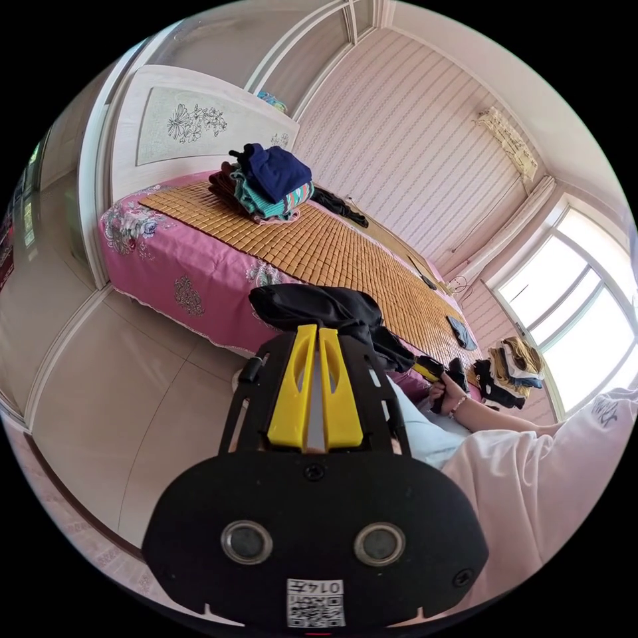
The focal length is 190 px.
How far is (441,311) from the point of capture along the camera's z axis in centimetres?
106.9

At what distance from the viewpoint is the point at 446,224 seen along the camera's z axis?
1777mm

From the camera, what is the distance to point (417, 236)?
6.479 feet

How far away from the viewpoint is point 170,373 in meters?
0.552

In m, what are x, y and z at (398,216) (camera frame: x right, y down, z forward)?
(0.903, -1.270, 1.860)

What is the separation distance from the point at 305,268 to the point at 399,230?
199.2 centimetres

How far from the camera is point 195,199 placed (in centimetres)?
49.9

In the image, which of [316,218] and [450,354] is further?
[316,218]

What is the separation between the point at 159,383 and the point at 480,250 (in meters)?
3.198

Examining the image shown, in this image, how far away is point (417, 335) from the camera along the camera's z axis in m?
0.664

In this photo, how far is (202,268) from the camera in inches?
15.60

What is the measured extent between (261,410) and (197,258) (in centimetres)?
47.7

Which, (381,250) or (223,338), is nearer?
(223,338)

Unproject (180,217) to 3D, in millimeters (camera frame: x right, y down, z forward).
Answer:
(-425, -324, 411)

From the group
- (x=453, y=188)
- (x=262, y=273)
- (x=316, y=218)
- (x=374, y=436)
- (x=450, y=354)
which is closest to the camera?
(x=374, y=436)

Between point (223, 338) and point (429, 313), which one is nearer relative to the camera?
point (223, 338)

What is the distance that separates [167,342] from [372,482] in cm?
85.3

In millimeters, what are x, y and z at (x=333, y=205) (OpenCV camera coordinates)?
(89, -876, 1201)

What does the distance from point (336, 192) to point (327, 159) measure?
40.0 cm

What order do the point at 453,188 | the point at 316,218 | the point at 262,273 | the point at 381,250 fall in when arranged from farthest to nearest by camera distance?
the point at 453,188 → the point at 381,250 → the point at 316,218 → the point at 262,273

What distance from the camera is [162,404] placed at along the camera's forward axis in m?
0.474

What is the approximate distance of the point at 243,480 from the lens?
0.042 metres

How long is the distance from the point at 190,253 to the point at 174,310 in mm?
197
